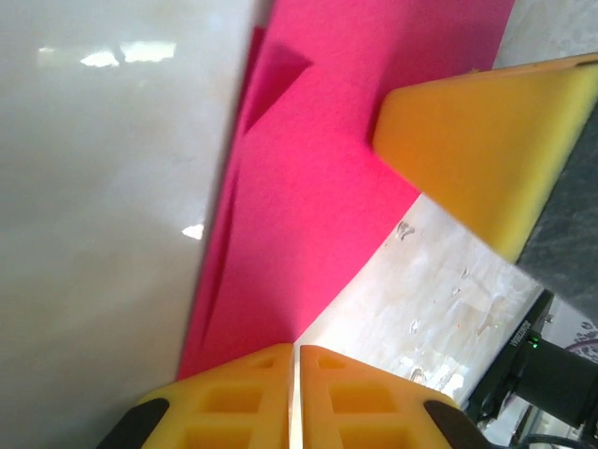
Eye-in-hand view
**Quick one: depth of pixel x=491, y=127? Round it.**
about 6 cm

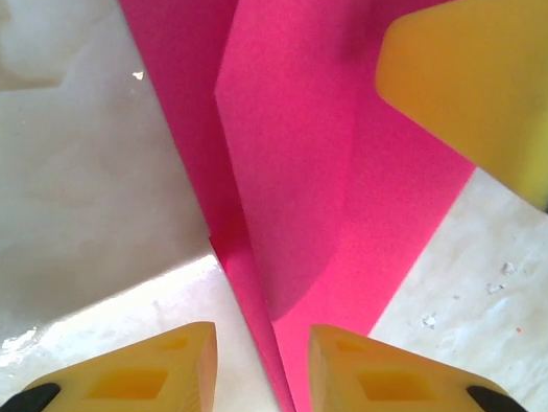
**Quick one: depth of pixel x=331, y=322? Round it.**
about 14 cm

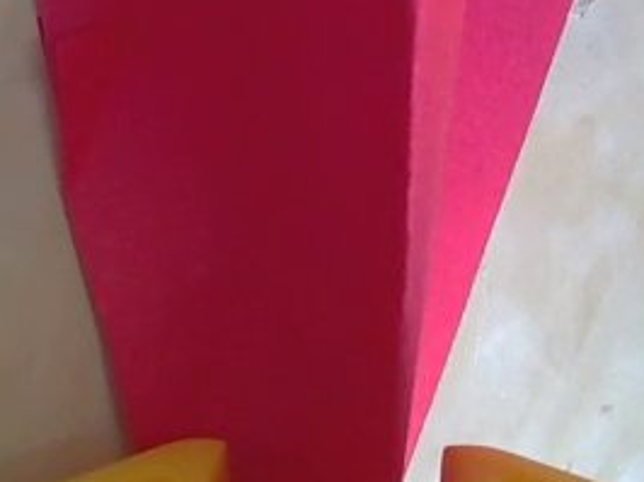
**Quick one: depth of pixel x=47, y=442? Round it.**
about 9 cm

